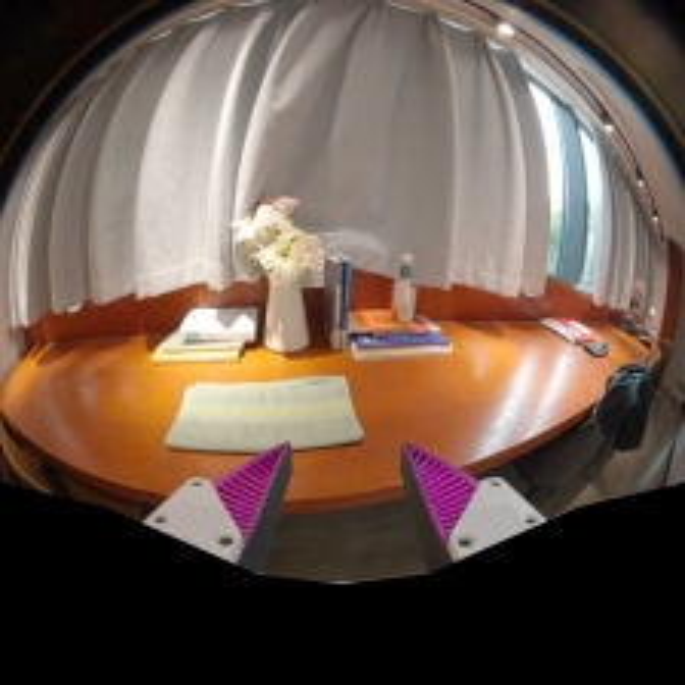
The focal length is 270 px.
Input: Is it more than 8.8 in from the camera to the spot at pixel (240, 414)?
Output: Yep.
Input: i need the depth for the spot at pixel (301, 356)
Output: 27.3 in.
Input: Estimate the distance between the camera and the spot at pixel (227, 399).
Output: 20.0 in.
